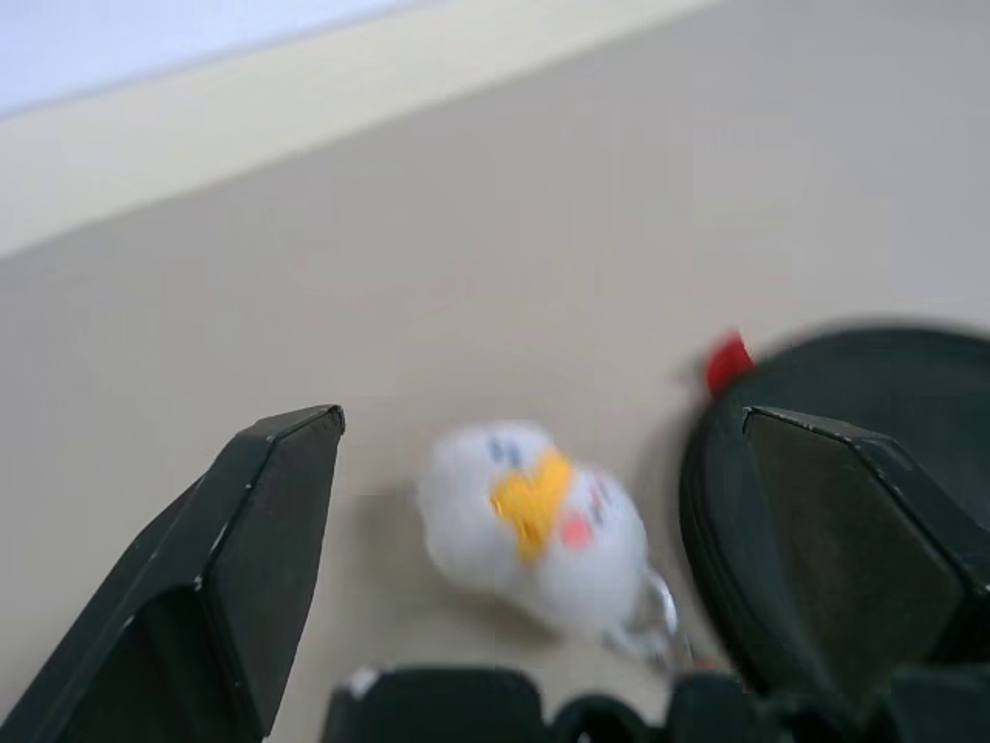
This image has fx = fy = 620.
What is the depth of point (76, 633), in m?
0.058
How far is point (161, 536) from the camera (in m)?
0.065
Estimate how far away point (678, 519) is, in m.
0.210
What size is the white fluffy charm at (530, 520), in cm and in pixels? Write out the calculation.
Real size ~ 8.4 cm
Endpoints: (425, 472), (664, 582)
Size in the image = sqrt((664 - 425)**2 + (582 - 472)**2) = 263 px
